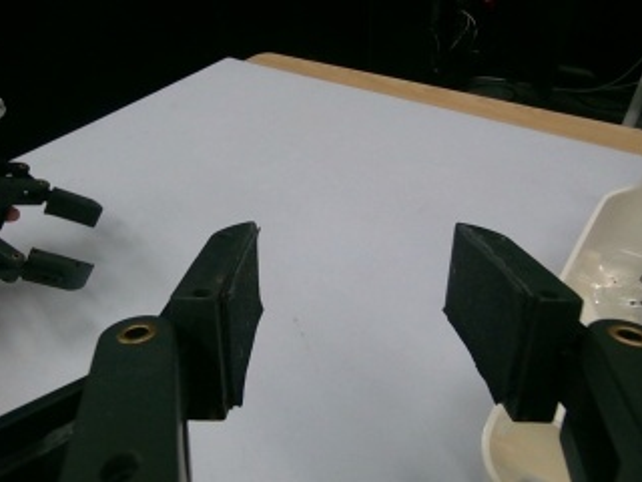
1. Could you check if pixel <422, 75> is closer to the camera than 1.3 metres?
no
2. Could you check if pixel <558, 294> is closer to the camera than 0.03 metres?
no
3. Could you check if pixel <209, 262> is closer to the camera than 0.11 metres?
yes
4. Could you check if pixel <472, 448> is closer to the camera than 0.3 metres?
yes
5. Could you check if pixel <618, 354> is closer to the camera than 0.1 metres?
yes
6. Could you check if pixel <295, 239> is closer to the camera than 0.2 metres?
no
